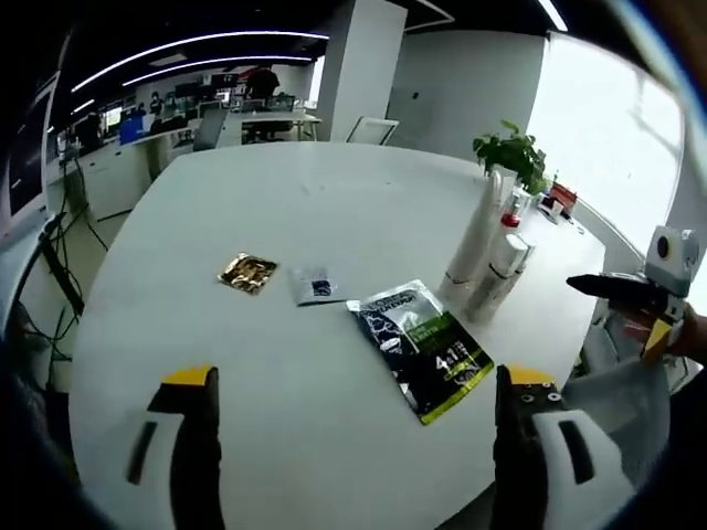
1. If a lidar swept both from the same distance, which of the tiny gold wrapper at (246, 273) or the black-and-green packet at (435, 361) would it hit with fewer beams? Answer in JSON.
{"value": "the tiny gold wrapper"}
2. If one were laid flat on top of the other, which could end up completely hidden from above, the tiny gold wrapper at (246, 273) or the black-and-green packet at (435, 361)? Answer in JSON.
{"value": "the tiny gold wrapper"}
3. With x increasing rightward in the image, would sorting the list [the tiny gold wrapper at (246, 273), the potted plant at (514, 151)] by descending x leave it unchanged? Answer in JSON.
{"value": "no"}
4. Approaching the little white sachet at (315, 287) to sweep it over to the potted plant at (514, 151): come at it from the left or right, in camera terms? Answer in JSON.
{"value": "left"}
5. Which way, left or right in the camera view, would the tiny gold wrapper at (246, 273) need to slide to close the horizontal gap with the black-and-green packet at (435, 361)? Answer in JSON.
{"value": "right"}
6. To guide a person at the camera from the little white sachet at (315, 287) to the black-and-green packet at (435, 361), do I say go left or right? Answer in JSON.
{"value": "right"}
